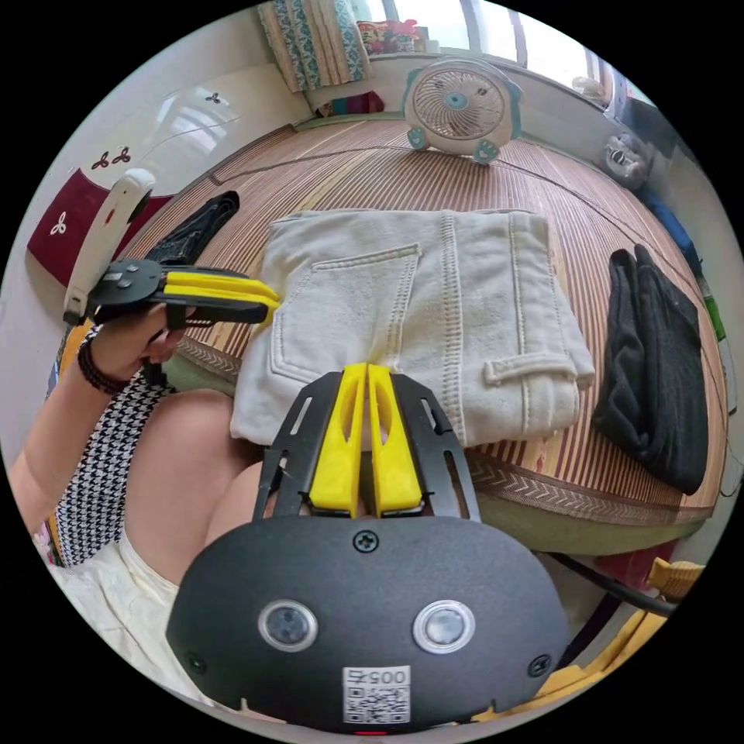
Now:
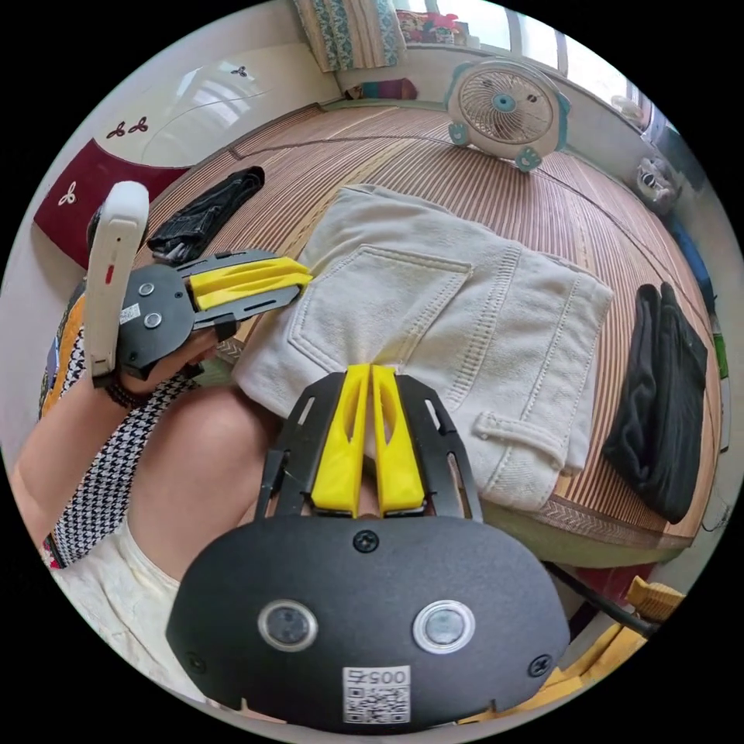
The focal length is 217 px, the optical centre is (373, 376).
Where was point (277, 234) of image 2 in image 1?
[250, 253]
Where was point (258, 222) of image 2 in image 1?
[234, 244]
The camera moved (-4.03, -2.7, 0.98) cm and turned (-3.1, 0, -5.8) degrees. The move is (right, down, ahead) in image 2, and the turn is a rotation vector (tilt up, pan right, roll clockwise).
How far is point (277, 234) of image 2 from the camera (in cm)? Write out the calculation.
Same point in image 1: (250, 253)
Lens distortion: too large to triangulate
Estimated depth: about 33.1 cm
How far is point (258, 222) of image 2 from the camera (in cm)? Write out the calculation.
Same point in image 1: (234, 244)
Lens distortion: too large to triangulate
Estimated depth: about 35.4 cm
